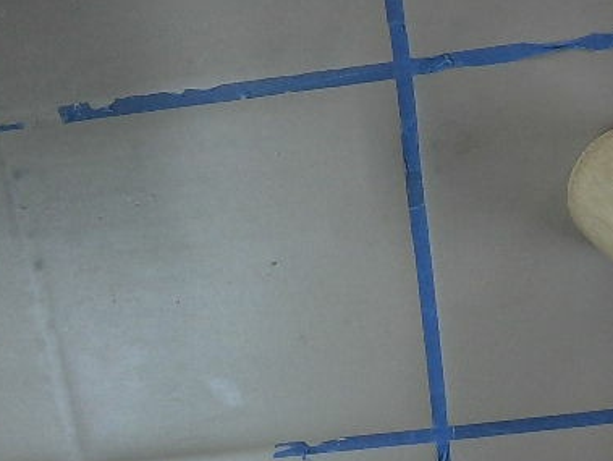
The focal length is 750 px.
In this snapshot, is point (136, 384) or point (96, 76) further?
point (136, 384)

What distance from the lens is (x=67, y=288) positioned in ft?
1.609

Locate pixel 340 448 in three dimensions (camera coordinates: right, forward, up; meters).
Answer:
(0.023, 0.502, -0.146)

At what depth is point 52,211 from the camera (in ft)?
1.568

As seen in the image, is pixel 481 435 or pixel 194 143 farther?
pixel 481 435

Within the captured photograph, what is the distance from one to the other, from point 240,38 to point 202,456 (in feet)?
0.910

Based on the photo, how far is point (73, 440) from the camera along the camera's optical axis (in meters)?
0.518

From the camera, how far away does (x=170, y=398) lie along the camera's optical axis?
0.504 m

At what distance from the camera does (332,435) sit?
50.0 cm

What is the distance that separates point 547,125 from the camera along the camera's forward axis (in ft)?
1.437

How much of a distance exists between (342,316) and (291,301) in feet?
0.109

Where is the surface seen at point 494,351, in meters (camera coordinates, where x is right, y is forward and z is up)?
(0.120, 0.476, -0.078)

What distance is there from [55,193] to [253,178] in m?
0.124

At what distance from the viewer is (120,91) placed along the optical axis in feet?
1.494

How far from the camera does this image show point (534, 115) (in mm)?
437

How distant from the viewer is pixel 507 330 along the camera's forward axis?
47.2 cm

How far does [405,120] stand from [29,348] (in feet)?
0.937

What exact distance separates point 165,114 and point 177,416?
7.91 inches

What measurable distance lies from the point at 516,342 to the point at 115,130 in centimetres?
28.4

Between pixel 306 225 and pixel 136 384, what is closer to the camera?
pixel 306 225

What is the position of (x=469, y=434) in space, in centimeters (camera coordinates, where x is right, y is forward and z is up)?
(10.8, 49.2, -13.5)
